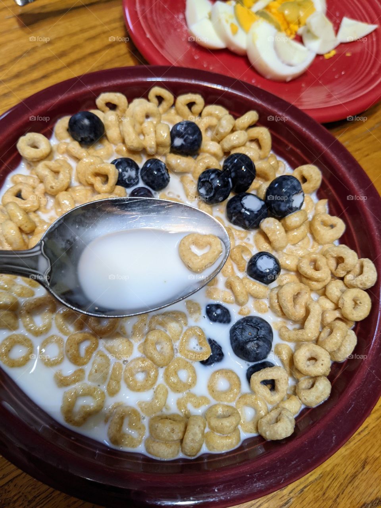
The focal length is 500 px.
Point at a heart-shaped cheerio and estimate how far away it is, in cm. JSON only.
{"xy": [201, 245], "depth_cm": 17.2}
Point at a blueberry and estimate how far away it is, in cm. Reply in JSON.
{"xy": [251, 338], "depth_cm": 17.0}
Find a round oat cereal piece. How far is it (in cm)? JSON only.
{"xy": [83, 407], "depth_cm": 15.8}
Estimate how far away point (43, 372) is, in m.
0.164
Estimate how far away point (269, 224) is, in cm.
18.5
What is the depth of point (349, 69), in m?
0.255
